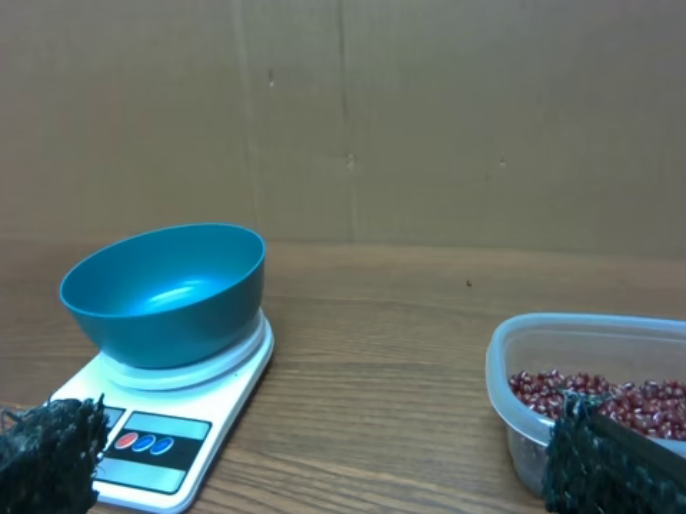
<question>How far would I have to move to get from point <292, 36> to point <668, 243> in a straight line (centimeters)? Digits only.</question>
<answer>51.2</answer>
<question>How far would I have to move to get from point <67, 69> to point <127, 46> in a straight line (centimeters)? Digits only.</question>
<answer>11.5</answer>
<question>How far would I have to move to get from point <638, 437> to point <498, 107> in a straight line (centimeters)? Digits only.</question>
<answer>52.2</answer>
